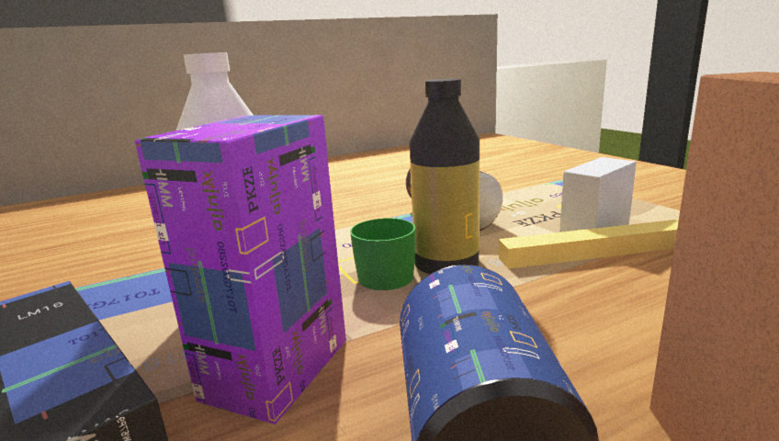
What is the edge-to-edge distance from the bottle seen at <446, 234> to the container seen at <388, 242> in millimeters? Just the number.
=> 5
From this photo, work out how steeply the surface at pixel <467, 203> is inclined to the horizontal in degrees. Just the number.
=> 90
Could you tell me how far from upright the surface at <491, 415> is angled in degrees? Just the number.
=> 0
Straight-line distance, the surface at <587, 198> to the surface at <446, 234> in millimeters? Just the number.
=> 155
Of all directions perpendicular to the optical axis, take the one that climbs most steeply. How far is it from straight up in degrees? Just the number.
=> 19
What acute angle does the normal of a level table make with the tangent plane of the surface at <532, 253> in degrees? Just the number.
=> 0
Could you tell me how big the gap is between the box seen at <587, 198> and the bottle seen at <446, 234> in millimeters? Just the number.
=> 101
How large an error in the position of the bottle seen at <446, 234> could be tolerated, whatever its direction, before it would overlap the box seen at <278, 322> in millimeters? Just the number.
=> 120
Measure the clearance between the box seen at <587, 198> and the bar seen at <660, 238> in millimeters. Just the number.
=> 4
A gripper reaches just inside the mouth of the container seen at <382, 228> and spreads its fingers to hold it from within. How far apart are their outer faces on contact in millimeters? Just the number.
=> 54
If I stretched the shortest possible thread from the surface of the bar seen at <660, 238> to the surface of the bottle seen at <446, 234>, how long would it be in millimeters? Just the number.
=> 19
